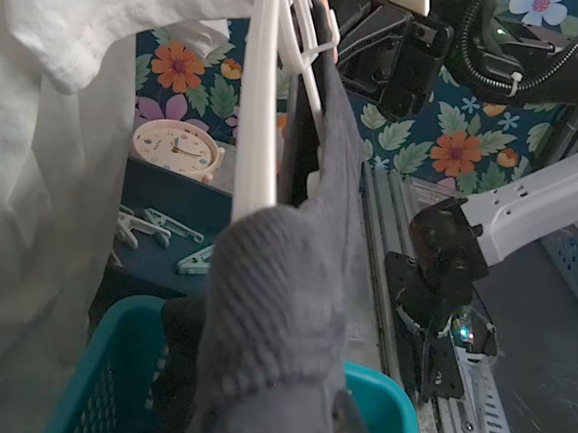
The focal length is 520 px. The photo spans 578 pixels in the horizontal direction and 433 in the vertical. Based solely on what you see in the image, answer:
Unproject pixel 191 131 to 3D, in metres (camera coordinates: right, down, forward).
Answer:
(-0.155, -0.129, 0.818)

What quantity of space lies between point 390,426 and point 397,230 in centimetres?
39.5

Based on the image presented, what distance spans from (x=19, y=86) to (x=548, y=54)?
423 mm

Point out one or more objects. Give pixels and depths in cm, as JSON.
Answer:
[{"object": "dark t-shirt", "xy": [271, 299], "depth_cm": 7.6}]

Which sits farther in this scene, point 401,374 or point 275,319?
point 401,374

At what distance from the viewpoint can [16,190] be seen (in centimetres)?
33.5

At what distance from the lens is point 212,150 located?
797mm

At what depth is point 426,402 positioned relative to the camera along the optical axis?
1.997 feet

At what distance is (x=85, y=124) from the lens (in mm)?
400

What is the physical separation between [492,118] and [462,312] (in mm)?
339

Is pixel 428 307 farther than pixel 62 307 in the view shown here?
Yes

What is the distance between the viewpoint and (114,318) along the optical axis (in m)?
0.43

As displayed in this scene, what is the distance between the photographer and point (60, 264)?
0.41 meters

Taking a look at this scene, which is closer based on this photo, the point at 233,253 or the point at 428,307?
the point at 233,253

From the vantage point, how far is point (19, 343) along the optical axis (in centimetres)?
41.8

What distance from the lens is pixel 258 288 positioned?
0.252 feet

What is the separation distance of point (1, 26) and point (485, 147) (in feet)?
2.72

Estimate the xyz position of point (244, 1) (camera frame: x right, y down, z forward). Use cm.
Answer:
(-2.9, -12.9, 31.8)
